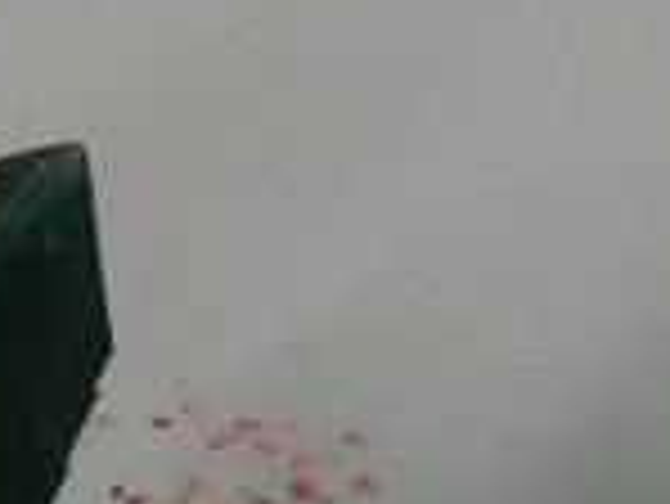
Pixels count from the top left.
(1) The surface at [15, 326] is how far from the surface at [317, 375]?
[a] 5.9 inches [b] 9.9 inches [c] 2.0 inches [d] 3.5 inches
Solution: d
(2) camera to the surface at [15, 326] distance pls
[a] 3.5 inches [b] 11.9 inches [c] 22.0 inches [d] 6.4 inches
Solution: a
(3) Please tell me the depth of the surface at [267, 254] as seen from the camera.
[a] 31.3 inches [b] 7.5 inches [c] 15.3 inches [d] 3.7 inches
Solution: b
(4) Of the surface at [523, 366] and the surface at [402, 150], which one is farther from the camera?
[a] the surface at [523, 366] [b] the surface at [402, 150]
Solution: b
